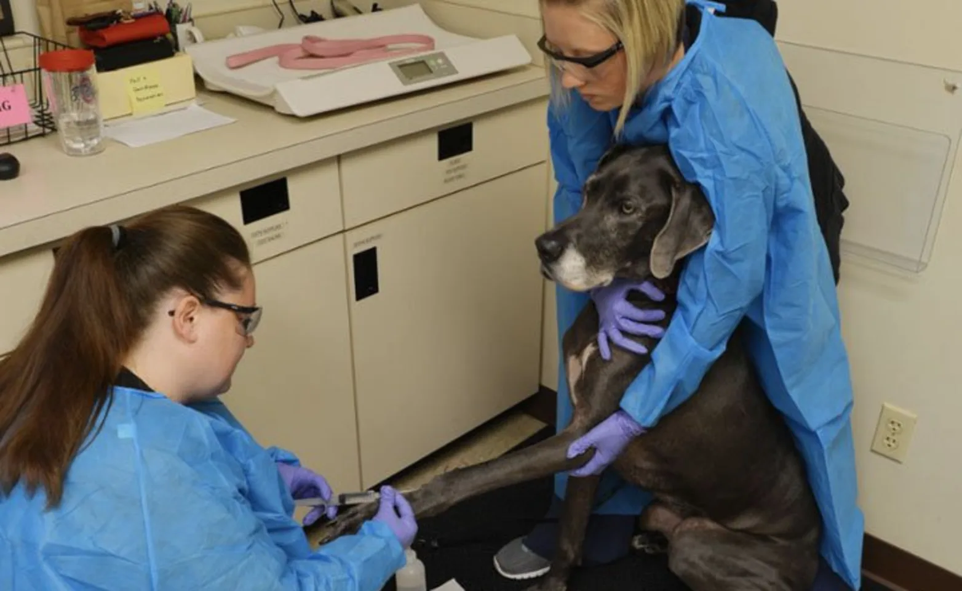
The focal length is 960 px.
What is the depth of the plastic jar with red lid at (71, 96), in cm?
171.4
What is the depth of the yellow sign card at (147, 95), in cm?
189.6
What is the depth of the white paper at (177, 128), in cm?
182.2
